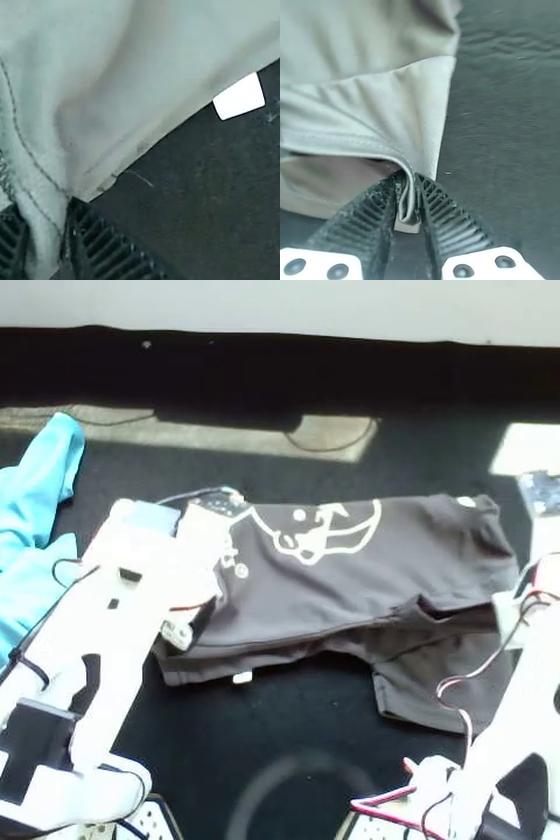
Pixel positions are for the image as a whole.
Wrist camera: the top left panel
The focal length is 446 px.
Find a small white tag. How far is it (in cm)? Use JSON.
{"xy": [239, 96], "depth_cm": 15.1}
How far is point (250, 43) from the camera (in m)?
0.146
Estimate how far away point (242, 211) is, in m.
0.188
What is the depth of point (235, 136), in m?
0.162
